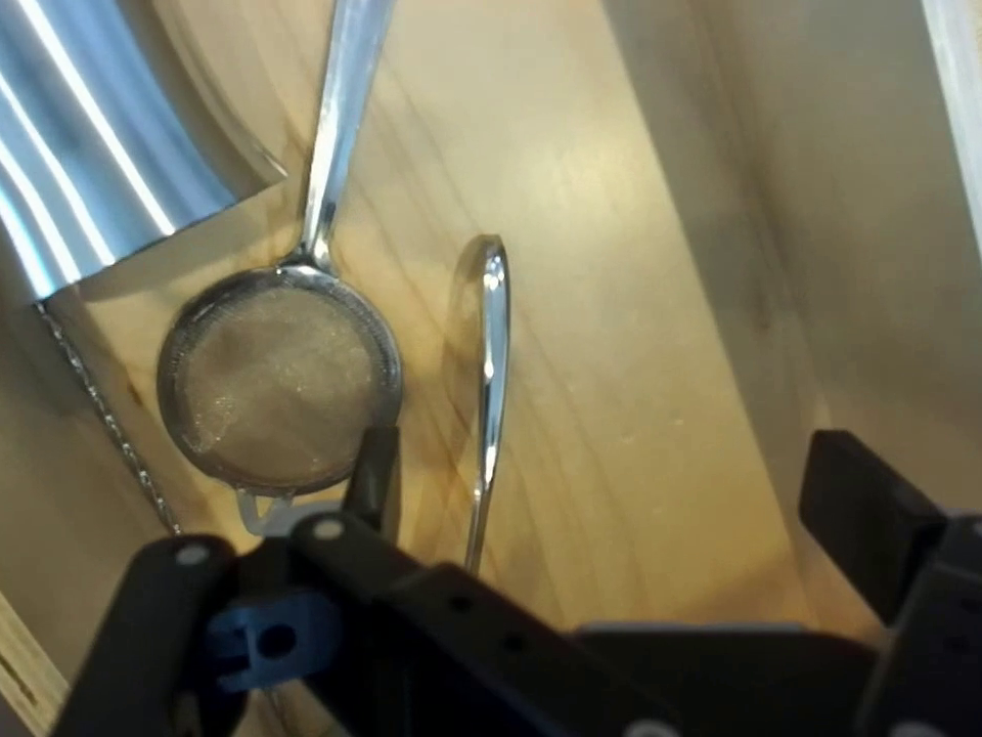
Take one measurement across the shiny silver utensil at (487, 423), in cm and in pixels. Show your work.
Physical span: about 11.0 cm
Edges: (484, 540), (494, 236)
Span in pixels = sqrt((494 - 484)^2 + (540 - 236)^2) = 304 px
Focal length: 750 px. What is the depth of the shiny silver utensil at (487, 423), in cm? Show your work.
Distance from the camera = focal length * physical span / span in pixels = 750 * 11.0 / 304 = 27.1 cm
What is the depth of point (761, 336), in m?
0.28
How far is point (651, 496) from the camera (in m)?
0.29
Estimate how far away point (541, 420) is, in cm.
27.1
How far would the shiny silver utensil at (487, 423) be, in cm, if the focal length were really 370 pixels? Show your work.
Distance from the camera = focal length * physical span / span in pixels = 370 * 11.0 / 304 = 13.4 cm
